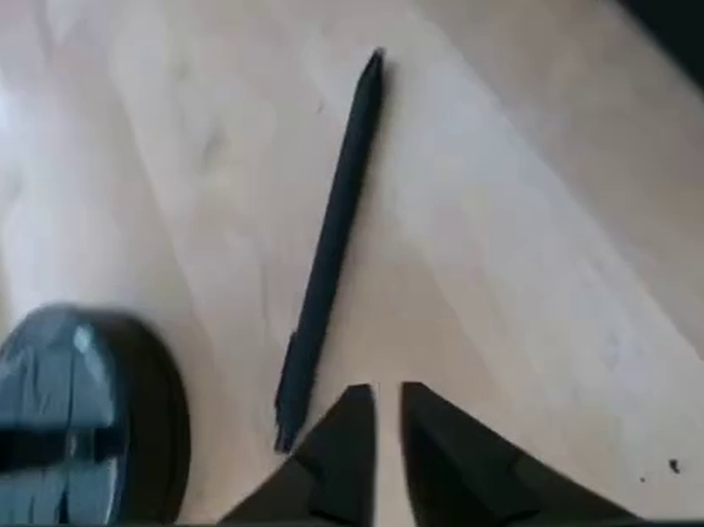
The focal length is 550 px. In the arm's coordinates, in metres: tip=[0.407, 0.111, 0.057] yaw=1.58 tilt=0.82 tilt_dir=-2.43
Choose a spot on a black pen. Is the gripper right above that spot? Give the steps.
Black pen: at (309, 338)
Where the gripper would land: (489, 414)
Error right in the image ≈ -0.061 m
Error up in the image ≈ 0.029 m
Image right, in the arm's axes = (cos(yaw), sin(yaw)) = (cos(1.58), sin(1.58)) = (-0.009, 1.000)
Image up, in the arm's axes = (-sin(yaw), cos(yaw)) = (-1.000, -0.009)
Move = error right * image right + error up * image up = -0.061 * (-0.009, 1.000) + 0.029 * (-1.000, -0.009) = (-0.028, -0.061) m
Goal = tip + move = (0.407, 0.111) + (-0.028, -0.061) = (0.379, 0.050) m
Distance to move = sqrt((-0.028)^2 + (-0.061)^2) = 0.067 m
Lined up (within 0.02 m)? 0.067 >= 0.02, so no
